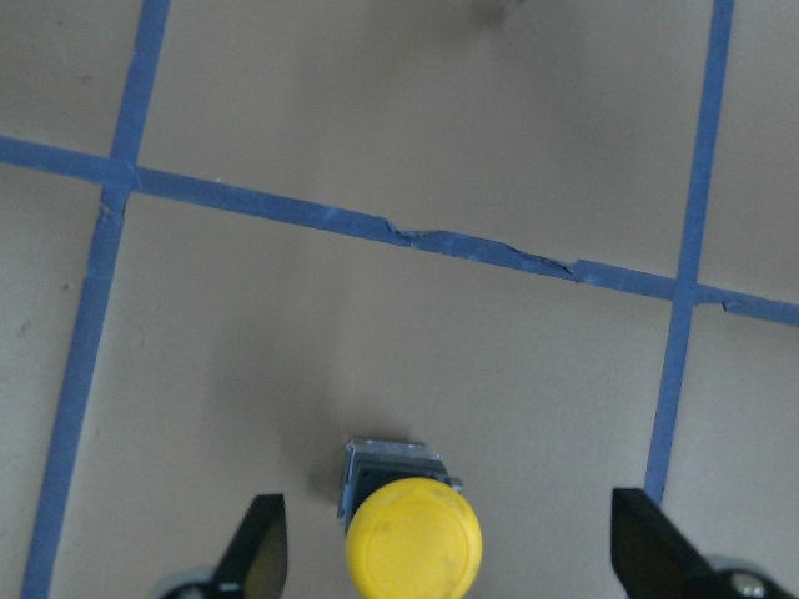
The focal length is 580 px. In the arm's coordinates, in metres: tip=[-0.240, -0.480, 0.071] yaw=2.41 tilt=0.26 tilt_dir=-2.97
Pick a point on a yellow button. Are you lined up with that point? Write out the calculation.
Yellow button: at (412, 539)
Going straight down, the gripper lands at: (441, 505)
Offset right in the image ≈ -0.008 m
Offset up in the image ≈ -0.009 m
Image right, in the arm's axes = (cos(yaw), sin(yaw)) = (cos(2.41), sin(2.41)) = (-0.744, 0.668)
Image up, in the arm's axes = (-sin(yaw), cos(yaw)) = (-0.668, -0.744)
Move = offset right × image right + offset up × image up = -0.008 × (-0.744, 0.668) + (-0.009) × (-0.668, -0.744) = (0.012, 0.001) m
New position = tip + move = (-0.240, -0.480) + (0.012, 0.001) = (-0.228, -0.479) m
Length of the move = √(0.012² + 0.001²) = 0.012 m
Lined up (within 0.02 m)? 0.012 < 0.02, so yes
